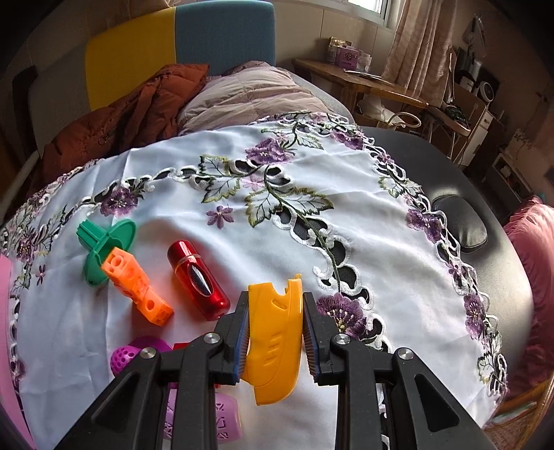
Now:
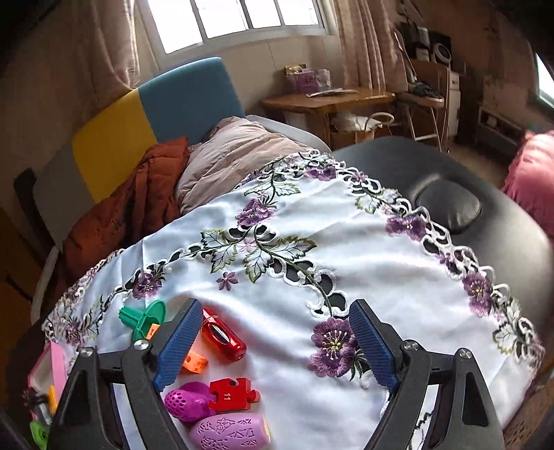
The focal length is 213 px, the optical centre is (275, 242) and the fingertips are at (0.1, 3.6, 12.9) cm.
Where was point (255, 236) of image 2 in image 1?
[264, 176]
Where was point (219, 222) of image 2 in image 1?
[225, 150]
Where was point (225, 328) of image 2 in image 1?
[209, 274]
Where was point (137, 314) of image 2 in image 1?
[98, 232]
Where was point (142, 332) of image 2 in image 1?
[100, 256]
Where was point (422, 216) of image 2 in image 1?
[440, 220]
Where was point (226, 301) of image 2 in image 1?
[214, 240]
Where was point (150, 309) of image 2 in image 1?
[116, 229]
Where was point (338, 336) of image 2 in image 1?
[343, 318]
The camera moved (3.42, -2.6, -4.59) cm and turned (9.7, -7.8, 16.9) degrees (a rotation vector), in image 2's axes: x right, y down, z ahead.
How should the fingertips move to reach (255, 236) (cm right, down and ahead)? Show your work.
In image 1: (264, 176)
Lens distortion: small
Corrected for the turn = (264, 176) rotated by (-9.7, 7.8, -16.9) degrees = (280, 215)
Disparity in x = 280 − 255 = 25 px
Pixels from centre = 280 − 275 = 5 px
Depth = (focal length × move right − pixels from centre × move ahead) / disparity = (213 × 3.42 − 5 × (-4.59)) / 25 = (728.46 − (-22.95)) / 25 = 751.41 / 25 = 30.1 cm
Right of the camera = (x − centre x) × depth / focal length = (255 − 275) × 30.1 / 213 = -2.8 cm
Down from the camera = (y − centre y) × depth / focal length = (236 − 242) × 30.1 / 213 = -0.8 cm
Offset = (right, down, depth) − fingertips = (-2.8, -0.8, 30.1) − (0.1, 3.6, 12.9) = (-2.9, -4.4, 17.2) cm
Between the fingers? no
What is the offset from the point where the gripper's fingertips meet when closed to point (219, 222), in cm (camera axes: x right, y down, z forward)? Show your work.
In image 1: (225, 150)
Lens distortion: too large to triangulate
Depth ≈ 34.2 cm
Right of the camera ≈ -9.3 cm
Down from the camera ≈ -3.2 cm
Offset = (right, down, depth) − fingertips = (-9.3, -3.2, 34.2) − (0.1, 3.6, 12.9) = (-9.4, -6.8, 21.3) cm
Between the fingers? no
